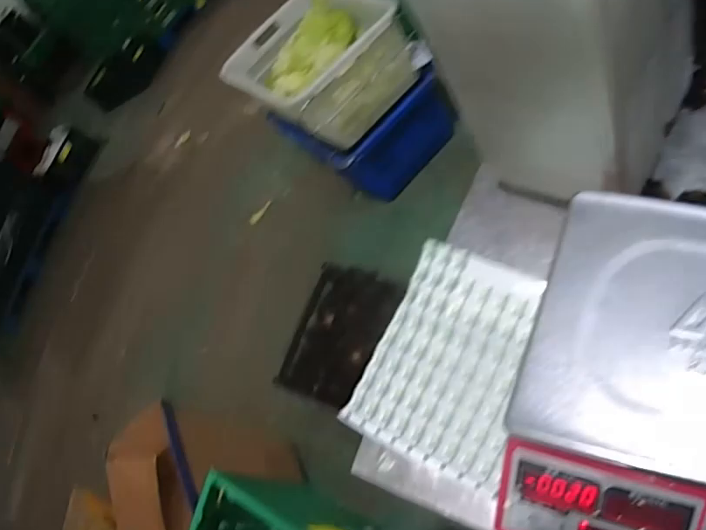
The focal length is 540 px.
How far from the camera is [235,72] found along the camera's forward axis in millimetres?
1524

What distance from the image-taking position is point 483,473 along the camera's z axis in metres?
0.456

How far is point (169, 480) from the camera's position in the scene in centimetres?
115.5

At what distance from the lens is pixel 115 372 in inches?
76.06

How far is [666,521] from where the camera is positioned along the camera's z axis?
309mm

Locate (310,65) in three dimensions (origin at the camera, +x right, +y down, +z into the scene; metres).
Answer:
(-0.138, -0.552, 1.420)

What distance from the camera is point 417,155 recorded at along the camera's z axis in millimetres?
1522

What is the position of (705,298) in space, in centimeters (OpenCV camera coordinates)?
(25.3, 1.6, 32.9)

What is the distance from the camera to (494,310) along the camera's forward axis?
0.522 meters

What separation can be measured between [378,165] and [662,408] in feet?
4.021

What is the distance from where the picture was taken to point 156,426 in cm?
121.6

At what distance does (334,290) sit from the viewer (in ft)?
4.277

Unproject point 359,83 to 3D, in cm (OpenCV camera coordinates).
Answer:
(-0.1, -48.9, 139.3)

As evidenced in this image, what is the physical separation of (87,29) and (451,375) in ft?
9.977
